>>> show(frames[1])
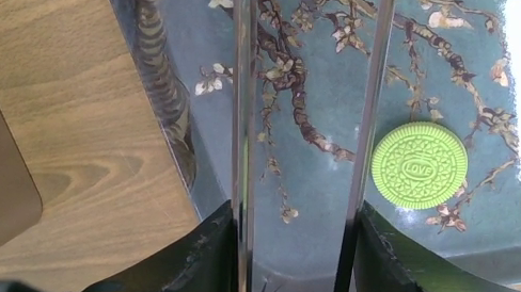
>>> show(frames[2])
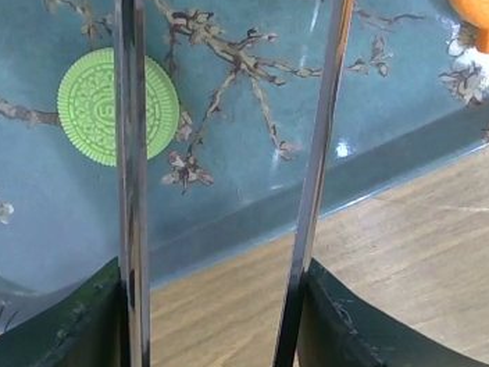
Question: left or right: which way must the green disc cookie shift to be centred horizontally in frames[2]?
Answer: Right.

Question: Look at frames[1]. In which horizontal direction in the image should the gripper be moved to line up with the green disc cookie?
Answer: Right.

